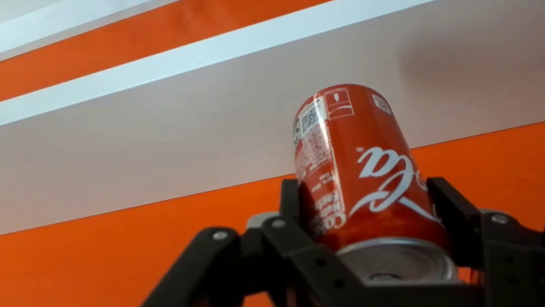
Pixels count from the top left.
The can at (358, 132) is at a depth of one hundred fifty-seven millimetres.
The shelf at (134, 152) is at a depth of three hundred sixty-four millimetres.
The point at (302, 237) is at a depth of one hundred fourteen millimetres.
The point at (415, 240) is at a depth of one hundred nineteen millimetres.
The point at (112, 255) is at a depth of four hundred sixty-five millimetres.
